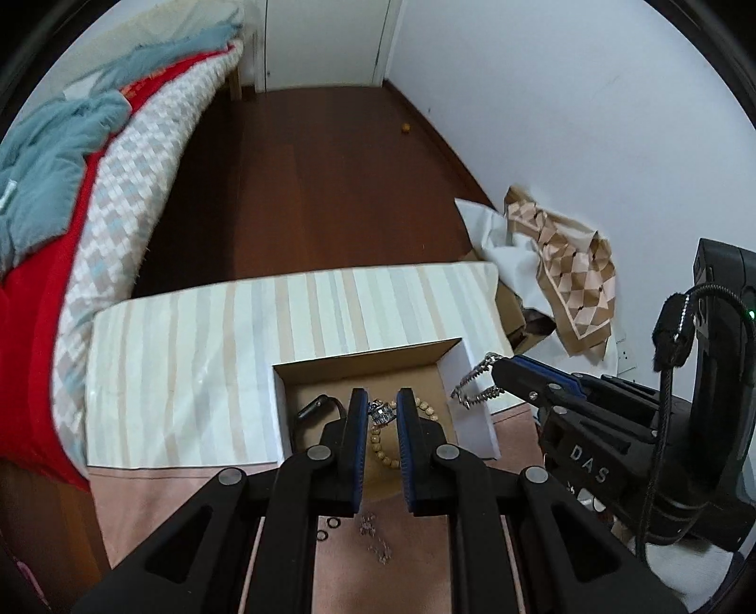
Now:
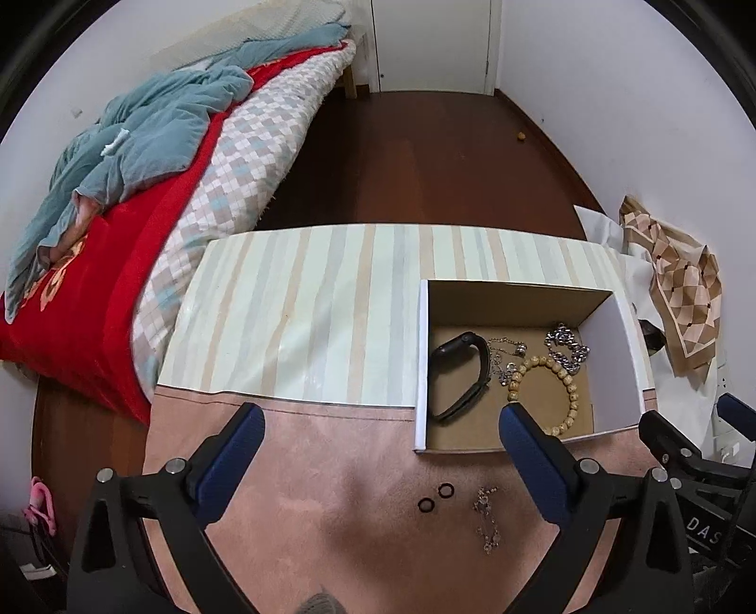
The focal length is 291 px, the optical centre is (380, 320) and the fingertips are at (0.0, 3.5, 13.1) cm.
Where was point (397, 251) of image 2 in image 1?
[255, 312]
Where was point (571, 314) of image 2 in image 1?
[423, 358]
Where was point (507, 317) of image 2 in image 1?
[359, 372]
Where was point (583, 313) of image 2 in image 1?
[436, 355]
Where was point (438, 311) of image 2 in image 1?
[294, 377]
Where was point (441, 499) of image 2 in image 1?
[331, 529]
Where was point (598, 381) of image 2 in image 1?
[457, 413]
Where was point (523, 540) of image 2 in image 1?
[412, 550]
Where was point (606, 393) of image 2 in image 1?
[464, 425]
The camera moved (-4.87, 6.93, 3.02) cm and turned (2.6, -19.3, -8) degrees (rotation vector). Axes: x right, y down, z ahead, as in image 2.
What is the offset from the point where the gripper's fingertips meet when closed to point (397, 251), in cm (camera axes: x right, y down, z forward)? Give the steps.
Match in image 1: (255, 312)
Lens distortion: small
Corrected for the turn = (255, 312) rotated by (-2.6, 19.3, 8) degrees = (361, 316)
Parallax in y = 316 − 251 = 65 px
Pixels from centre = 316 − 320 = -4 px
Depth = (focal length × move down − pixels from centre × move ahead) / parallax = (291 × 6.93 − (-4) × 3.02) / 65 = (2016.63 − (-12.08)) / 65 = 2028.71 / 65 = 31.2 cm
Right of the camera ≈ 1.9 cm
Down from the camera ≈ -7.6 cm
From the fingertips = (right, down, depth) − fingertips = (1.9, -7.6, 31.2) − (0.0, 3.5, 13.1) = (1.9, -11.1, 18.1) cm
If I closed now, would that point be between the fingertips? no
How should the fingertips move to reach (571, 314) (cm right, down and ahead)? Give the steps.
Match in image 1: (423, 358)
Lens distortion: large, but it mostly cancels out here
Corrected for the turn = (423, 358) rotated by (-2.6, 19.3, 8) degrees = (525, 391)
Parallax in y = 391 − 314 = 77 px
Pixels from centre = 391 − 320 = 71 px
Depth = (focal length × move down − pixels from centre × move ahead) / parallax = (291 × 6.93 − 71 × 3.02) / 77 = (2016.63 − 214.42) / 77 = 1802.21 / 77 = 23.4 cm
Right of the camera ≈ 18.2 cm
Down from the camera ≈ -0.6 cm
From the fingertips = (right, down, depth) − fingertips = (18.2, -0.6, 23.4) − (0.0, 3.5, 13.1) = (18.2, -4.1, 10.3) cm
If I closed now, would that point be between the fingertips? no
